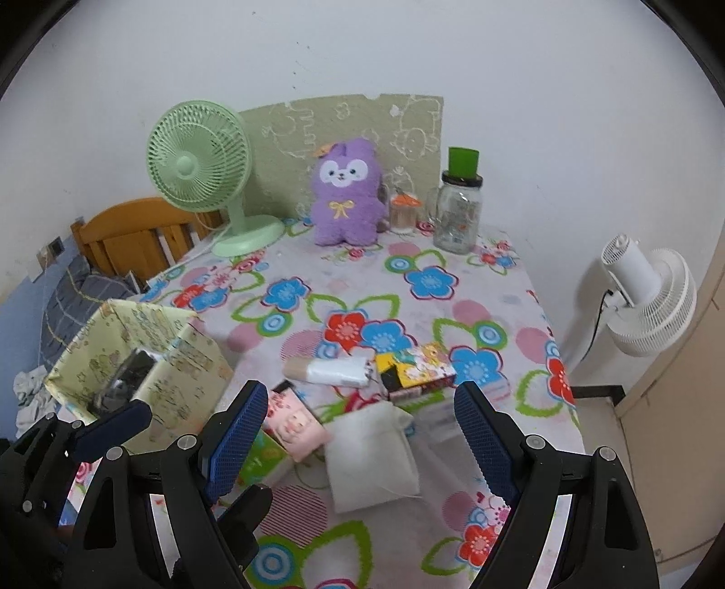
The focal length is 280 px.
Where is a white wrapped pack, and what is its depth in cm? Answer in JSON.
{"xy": [338, 369], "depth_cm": 27.8}
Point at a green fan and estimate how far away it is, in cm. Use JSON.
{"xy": [204, 172], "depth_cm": 36.6}
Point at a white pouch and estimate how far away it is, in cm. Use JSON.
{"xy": [372, 453], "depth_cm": 20.6}
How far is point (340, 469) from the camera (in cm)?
20.5
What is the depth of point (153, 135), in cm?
31.1
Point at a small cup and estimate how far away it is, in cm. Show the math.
Position in the image: (403, 213)
Opposite edges: (389, 211), (418, 213)
Apparent span = sqrt((418 - 389)^2 + (213 - 211)^2) = 29 px
True span: about 5.7 cm
Distance from the camera = focal length * true span / apparent span = 280 * 5.7 / 29 = 55.0 cm
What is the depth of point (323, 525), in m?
0.177
